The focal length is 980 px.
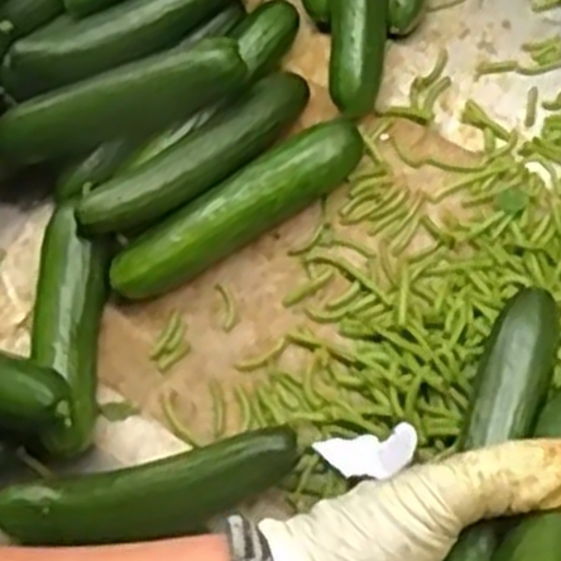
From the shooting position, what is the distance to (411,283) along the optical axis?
47.5 cm

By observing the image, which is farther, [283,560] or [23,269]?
[23,269]

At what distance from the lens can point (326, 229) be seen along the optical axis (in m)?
0.496

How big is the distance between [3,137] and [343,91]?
171mm

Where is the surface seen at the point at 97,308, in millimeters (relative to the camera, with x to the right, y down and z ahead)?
(-88, 13, 493)

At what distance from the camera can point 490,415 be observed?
0.349 m

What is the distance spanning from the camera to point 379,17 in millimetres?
504

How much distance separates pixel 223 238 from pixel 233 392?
0.074 m

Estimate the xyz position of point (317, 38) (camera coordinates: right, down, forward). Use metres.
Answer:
(0.021, -0.135, 0.538)

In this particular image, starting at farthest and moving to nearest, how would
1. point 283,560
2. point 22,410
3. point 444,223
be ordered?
point 444,223
point 22,410
point 283,560

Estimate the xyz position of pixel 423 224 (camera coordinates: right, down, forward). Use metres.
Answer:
(0.072, -0.028, 0.488)

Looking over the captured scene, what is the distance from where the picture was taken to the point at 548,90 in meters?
0.504

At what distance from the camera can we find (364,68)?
49.6cm

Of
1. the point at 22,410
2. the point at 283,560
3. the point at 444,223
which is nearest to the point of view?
the point at 283,560

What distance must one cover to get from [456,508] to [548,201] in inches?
8.29

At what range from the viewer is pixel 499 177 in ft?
1.598

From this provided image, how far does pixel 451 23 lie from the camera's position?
1.729ft

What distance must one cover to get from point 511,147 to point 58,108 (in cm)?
22.8

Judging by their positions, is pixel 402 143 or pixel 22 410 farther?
pixel 402 143

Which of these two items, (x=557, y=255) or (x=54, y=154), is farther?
(x=54, y=154)

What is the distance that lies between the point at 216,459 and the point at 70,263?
0.120 metres

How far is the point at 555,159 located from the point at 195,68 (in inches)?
7.33

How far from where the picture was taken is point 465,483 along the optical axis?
12.28 inches
